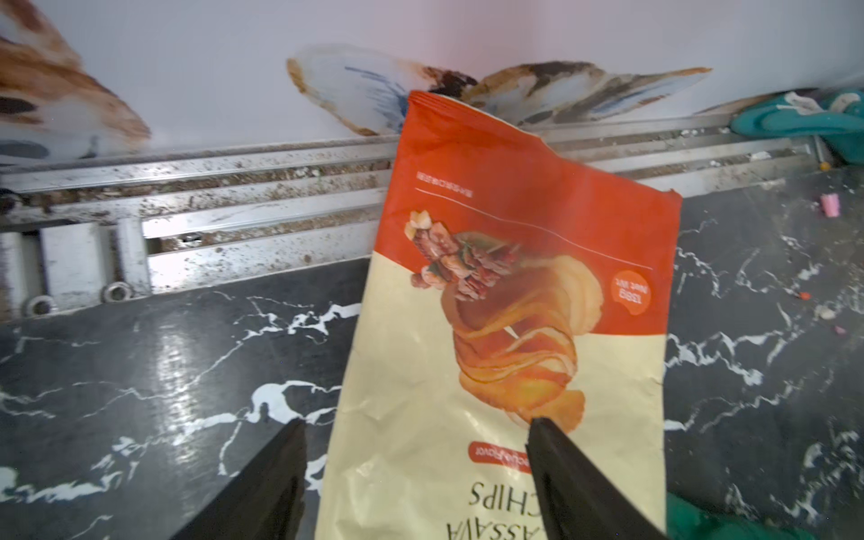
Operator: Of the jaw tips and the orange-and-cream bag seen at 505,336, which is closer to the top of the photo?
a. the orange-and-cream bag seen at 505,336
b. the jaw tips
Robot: a
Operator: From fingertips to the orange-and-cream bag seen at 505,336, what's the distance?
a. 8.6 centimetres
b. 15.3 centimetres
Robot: a
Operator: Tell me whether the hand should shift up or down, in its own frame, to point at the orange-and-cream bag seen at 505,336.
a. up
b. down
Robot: b
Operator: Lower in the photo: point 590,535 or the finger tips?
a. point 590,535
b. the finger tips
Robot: a
